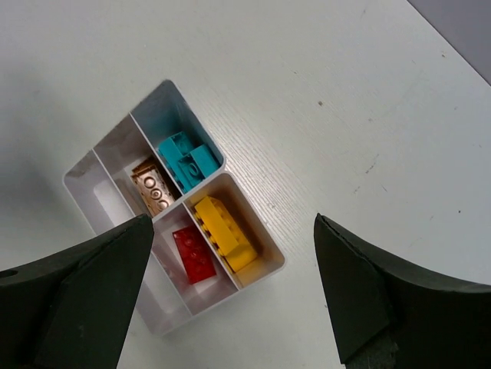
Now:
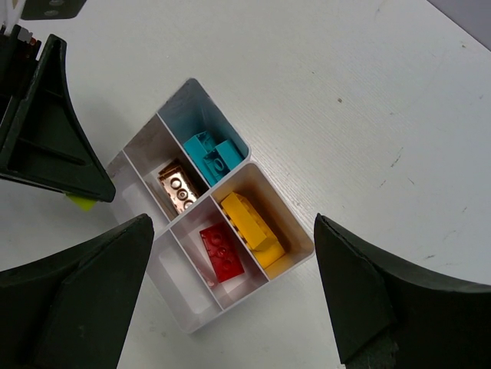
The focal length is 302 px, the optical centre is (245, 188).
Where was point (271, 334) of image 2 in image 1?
[240, 334]
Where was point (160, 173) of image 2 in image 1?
[134, 170]
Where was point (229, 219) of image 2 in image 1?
[202, 224]
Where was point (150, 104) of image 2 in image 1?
[125, 97]
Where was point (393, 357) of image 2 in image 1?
on the gripper
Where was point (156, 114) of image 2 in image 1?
[129, 115]
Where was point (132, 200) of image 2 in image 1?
[103, 197]
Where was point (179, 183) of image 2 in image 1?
[152, 182]
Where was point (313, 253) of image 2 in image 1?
[282, 266]
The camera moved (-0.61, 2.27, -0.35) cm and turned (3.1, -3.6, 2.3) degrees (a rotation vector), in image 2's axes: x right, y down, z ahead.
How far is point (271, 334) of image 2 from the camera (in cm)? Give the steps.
Same point in image 1: (240, 334)
Lens distortion: small
Corrected for the turn = (240, 334) rotated by (-3.1, 3.6, -2.3) degrees = (265, 355)
Shift in y = 355 - 334 = 21 px
Pixels from centre = 355 - 188 = 167 px
Depth = (focal length · move down - pixels from centre · move ahead) / shift = (302 · 2.27 - 167 · (-0.35)) / 21 = (685.54 - (-58.45)) / 21 = 743.99 / 21 = 35.4 cm
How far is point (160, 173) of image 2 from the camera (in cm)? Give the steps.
Same point in image 1: (134, 170)
Lens distortion: small
Corrected for the turn = (134, 170) rotated by (-3.1, 3.6, -2.3) degrees = (155, 191)
Shift in y = 191 - 173 = 18 px
Pixels from centre = 191 - 188 = 3 px
Depth = (focal length · move down - pixels from centre · move ahead) / shift = (302 · 2.27 - 3 · (-0.35)) / 18 = (685.54 - (-1.05)) / 18 = 686.59 / 18 = 38.1 cm
